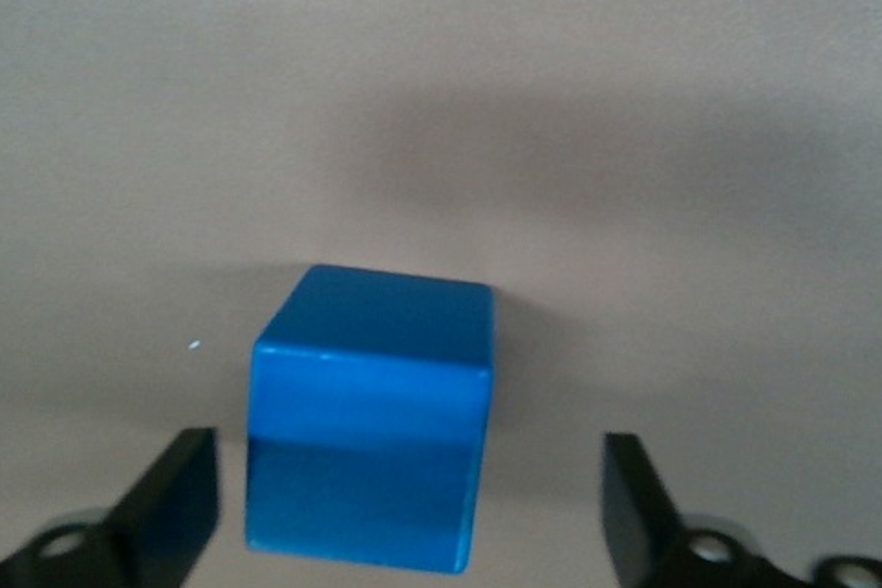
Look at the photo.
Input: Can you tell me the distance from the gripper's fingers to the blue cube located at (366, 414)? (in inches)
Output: 1.2 in
